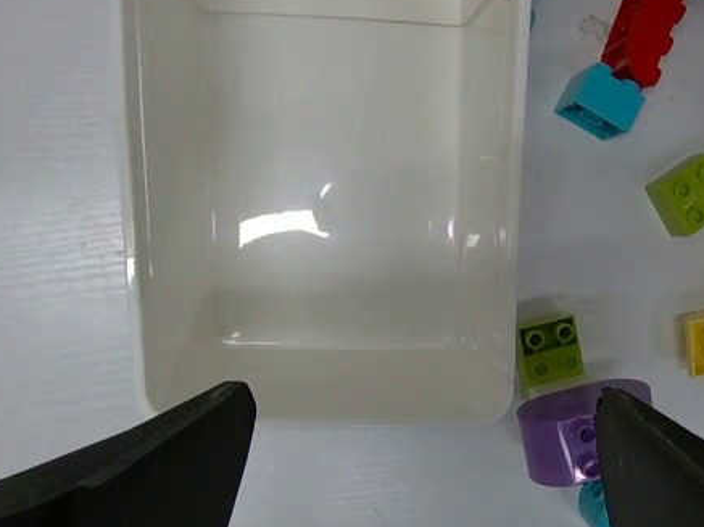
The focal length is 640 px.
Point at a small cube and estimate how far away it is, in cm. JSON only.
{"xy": [600, 102], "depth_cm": 29.9}
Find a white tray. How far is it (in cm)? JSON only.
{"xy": [324, 118], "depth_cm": 31.1}
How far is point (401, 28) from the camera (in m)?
0.309
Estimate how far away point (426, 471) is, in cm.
35.0
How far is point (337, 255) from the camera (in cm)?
32.3
